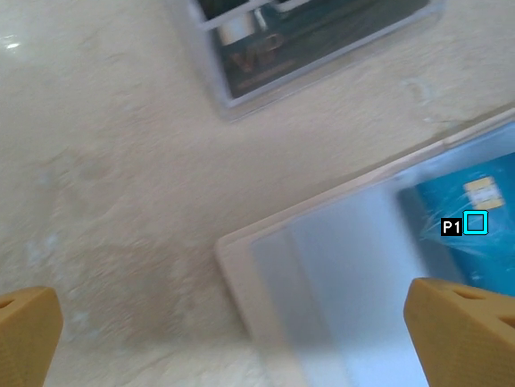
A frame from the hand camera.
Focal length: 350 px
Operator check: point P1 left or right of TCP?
Right

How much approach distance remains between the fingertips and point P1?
3.9 cm

